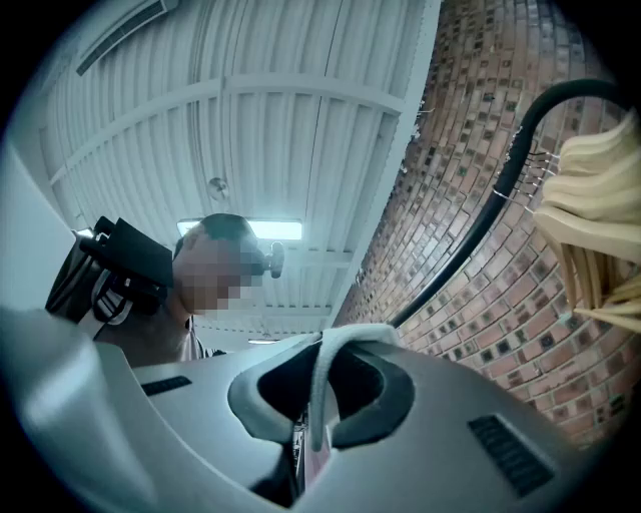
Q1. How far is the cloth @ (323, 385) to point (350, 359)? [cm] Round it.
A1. about 3 cm

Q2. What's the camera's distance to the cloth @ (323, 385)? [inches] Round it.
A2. about 3 in

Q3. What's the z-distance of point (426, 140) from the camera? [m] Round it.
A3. about 0.64 m

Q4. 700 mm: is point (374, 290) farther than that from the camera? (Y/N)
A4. Y

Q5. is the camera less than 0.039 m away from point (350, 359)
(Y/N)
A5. N

